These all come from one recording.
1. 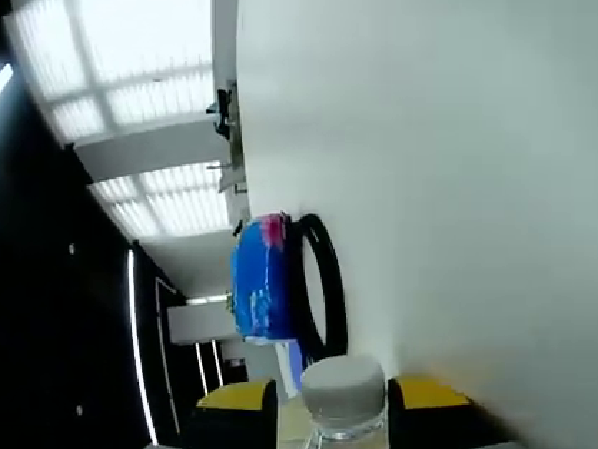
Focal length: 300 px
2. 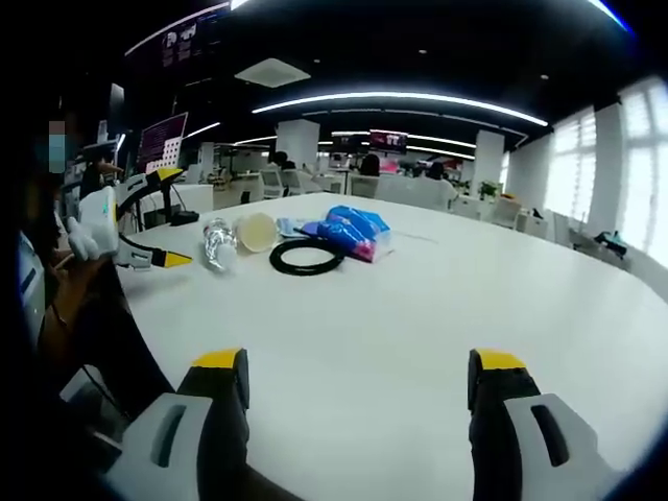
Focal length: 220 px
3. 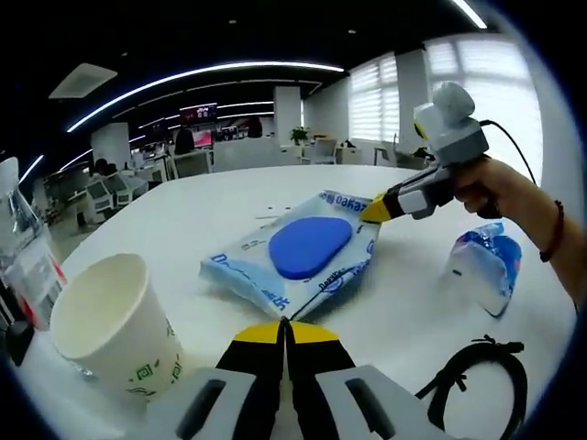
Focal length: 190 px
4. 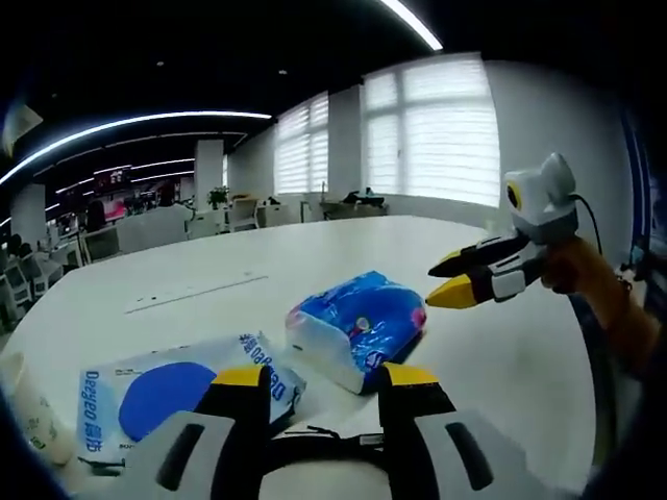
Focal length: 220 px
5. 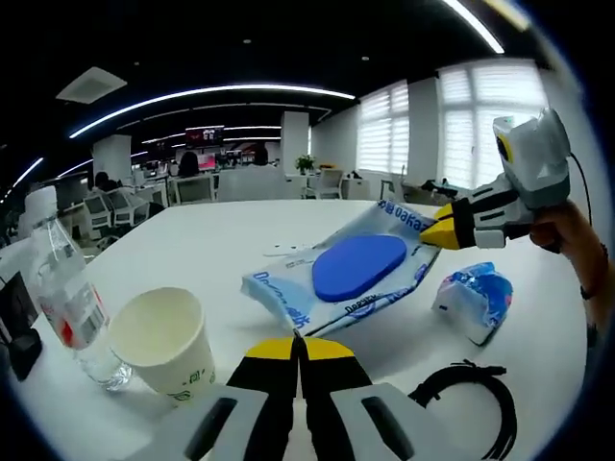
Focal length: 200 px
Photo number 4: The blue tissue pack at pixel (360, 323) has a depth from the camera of 0.2 metres.
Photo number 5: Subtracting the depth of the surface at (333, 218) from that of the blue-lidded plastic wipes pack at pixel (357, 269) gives -0.5 metres.
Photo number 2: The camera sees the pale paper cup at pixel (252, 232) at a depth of 0.4 metres.
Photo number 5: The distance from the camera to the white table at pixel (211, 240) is 0.4 metres.
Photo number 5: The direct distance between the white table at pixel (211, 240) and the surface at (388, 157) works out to 3.8 metres.
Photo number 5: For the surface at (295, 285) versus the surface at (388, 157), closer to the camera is the surface at (295, 285).
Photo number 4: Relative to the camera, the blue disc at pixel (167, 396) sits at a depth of 0.1 metres.
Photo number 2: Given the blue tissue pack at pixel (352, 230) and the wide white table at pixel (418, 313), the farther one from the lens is the blue tissue pack.
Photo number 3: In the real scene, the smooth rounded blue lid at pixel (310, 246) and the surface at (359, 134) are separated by 4.5 metres, point to point.
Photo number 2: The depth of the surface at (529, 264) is 0.5 metres.
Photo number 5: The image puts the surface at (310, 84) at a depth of 3.4 metres.
